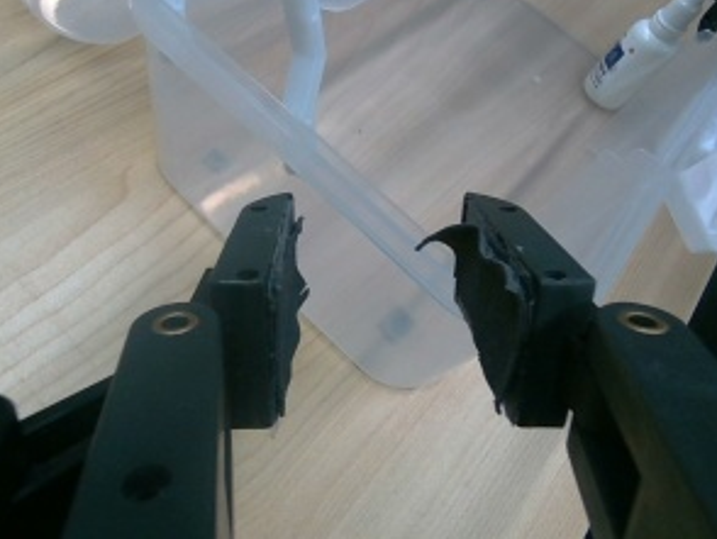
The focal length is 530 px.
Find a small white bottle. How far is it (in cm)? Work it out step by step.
Location: (635, 52)
Opposite edges: (632, 26), (666, 60)
Apparent size = √((666 - 632)² + (60 - 26)²) = 48 px
Physical size ≈ 2.9 cm
Depth = focal length · physical size / apparent size = 530 · 2.9 / 48 = 32.0 cm
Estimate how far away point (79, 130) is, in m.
0.251
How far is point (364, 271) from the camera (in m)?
0.252
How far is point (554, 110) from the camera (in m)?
0.343
